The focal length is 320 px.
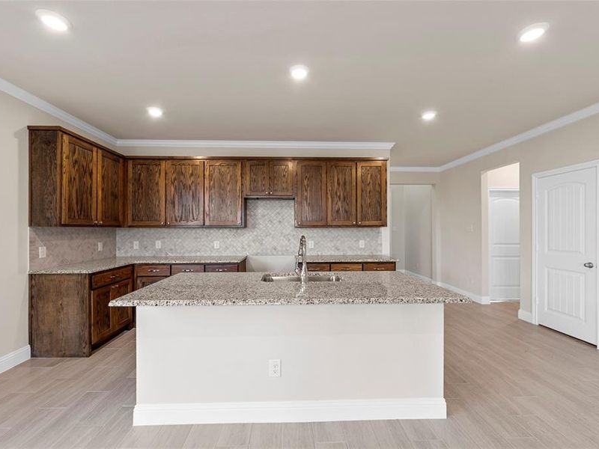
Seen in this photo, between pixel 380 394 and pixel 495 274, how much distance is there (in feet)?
15.5

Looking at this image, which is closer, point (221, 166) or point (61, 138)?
point (61, 138)

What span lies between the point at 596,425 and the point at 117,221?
5.06 metres

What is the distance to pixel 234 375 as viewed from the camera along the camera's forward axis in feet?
7.08

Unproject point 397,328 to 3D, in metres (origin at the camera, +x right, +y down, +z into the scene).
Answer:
(0.66, 0.71, 2.22)

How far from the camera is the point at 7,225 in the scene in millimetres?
2903

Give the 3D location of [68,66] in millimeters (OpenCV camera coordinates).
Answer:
(-1853, -1269, 2552)

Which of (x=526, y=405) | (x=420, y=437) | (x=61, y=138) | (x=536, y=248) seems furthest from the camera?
(x=536, y=248)

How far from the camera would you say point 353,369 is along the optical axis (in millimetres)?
2198

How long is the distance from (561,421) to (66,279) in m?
4.29

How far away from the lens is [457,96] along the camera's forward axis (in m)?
3.21

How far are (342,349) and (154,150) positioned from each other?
13.4ft

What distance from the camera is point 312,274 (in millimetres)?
3089

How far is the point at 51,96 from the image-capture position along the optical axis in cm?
314

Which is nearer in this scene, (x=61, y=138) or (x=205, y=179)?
(x=61, y=138)

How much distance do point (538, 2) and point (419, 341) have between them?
2172 mm

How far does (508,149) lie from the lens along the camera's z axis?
496 cm

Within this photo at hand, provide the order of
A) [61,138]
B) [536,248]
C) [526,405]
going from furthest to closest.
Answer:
[536,248] > [61,138] > [526,405]

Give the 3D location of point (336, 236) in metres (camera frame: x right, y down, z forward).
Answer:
(0.56, 0.19, 4.98)

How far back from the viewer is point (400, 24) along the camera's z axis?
80.8 inches

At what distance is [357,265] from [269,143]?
7.13ft

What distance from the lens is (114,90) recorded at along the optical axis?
3.02 m

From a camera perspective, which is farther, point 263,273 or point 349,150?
point 349,150
